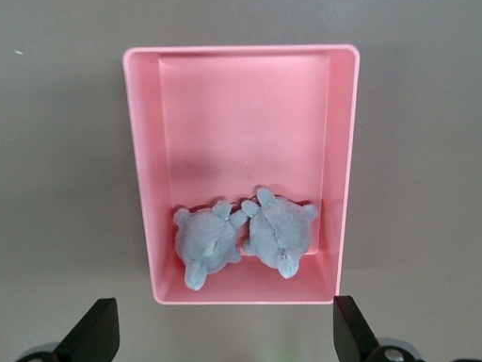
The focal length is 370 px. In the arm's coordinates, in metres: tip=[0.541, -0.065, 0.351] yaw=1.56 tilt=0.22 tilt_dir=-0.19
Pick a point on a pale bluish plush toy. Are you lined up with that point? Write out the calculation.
Pale bluish plush toy: pixel (280, 224)
Where the gripper would land: (249, 128)
Offset right in the image ~ 0.041 m
Offset up in the image ~ -0.116 m
Image right, in the arm's axes = (cos(yaw), sin(yaw)) = (cos(1.56), sin(1.56)) = (0.011, 1.000)
Image up, in the arm's axes = (-sin(yaw), cos(yaw)) = (-1.000, 0.011)
Move = offset right * image right + offset up * image up = 0.041 * (0.011, 1.000) + (-0.116) * (-1.000, 0.011) = (0.116, 0.040) m
New position = tip + move = (0.541, -0.065) + (0.116, 0.040) = (0.657, -0.025) m
Length of the move = sqrt(0.116**2 + 0.040**2) = 0.123 m
Lined up (within 0.02 m)? 0.123 >= 0.02, so no
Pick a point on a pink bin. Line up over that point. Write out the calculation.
Pink bin: pixel (230, 121)
Where the gripper would land: (249, 128)
Offset right in the image ~ -0.025 m
Offset up in the image ~ 0.011 m
Image right, in the arm's axes = (cos(yaw), sin(yaw)) = (cos(1.56), sin(1.56)) = (0.011, 1.000)
Image up, in the arm's axes = (-sin(yaw), cos(yaw)) = (-1.000, 0.011)
Move = offset right * image right + offset up * image up = -0.025 * (0.011, 1.000) + 0.011 * (-1.000, 0.011) = (-0.011, -0.025) m
New position = tip + move = (0.541, -0.065) + (-0.011, -0.025) = (0.530, -0.090) m
Length of the move = sqrt((-0.011)**2 + (-0.025)**2) = 0.027 m
Lined up before the move (within 0.02 m)? 0.027 >= 0.02, so no
